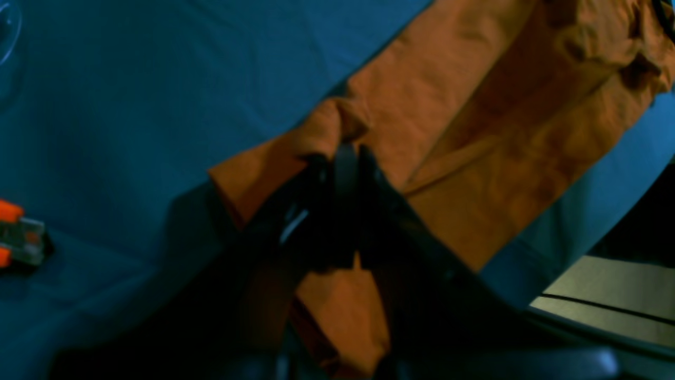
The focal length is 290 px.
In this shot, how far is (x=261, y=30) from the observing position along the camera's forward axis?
6.98 inches

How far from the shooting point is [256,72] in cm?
17.5

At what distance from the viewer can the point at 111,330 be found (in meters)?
0.145

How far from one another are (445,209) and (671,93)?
0.355 metres

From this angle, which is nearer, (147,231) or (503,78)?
(147,231)

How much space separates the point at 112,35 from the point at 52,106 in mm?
47

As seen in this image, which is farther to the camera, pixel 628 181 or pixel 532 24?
pixel 628 181

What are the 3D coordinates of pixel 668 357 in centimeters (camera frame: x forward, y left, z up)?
(24.7, -29.1, -14.7)

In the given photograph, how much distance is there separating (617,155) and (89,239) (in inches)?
17.25

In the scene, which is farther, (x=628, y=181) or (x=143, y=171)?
(x=628, y=181)

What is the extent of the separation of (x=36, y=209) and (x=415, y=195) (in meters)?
0.207

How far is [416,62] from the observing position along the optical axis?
192 mm

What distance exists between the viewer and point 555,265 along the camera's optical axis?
0.833 ft

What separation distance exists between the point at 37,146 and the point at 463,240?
0.260 m

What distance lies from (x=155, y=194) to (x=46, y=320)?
0.252 feet

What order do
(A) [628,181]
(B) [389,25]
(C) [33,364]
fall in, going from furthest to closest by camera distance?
(A) [628,181], (B) [389,25], (C) [33,364]

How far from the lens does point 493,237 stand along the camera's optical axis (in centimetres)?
22.5

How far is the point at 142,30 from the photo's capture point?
0.155m

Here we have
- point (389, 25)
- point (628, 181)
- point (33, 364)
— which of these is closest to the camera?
point (33, 364)

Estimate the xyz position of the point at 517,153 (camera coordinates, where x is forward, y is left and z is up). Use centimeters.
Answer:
(23.2, -14.2, 3.2)

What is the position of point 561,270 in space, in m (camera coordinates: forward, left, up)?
(0.257, -0.198, -0.070)

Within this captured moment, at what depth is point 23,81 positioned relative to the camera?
0.448 ft

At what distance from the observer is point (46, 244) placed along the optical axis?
0.440ft
